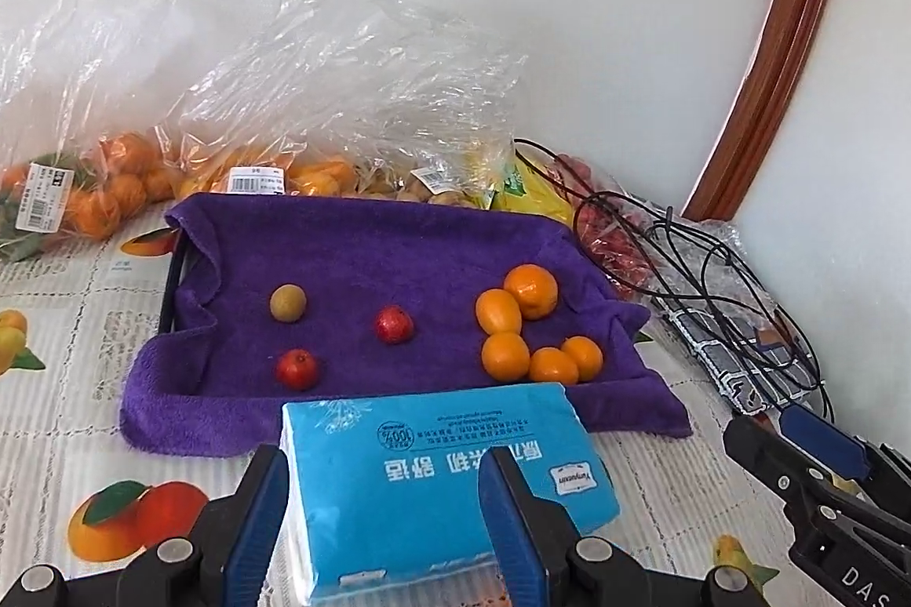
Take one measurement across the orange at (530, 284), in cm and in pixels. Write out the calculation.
Real size ≈ 4.3 cm
Opposite edges: (518, 266), (549, 313)
Size in pixels = √((549 − 518)² + (313 − 266)²) = 56 px
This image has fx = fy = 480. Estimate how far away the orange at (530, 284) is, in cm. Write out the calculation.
Distance = focal length × real size ÷ size in pixels = 480 × 4.3 ÷ 56 = 36.9 cm
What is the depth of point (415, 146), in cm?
41.1
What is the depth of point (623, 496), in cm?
27.9
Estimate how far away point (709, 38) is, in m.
0.438
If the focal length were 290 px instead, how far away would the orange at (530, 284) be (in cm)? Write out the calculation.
Distance = focal length × real size ÷ size in pixels = 290 × 4.3 ÷ 56 = 22.3 cm
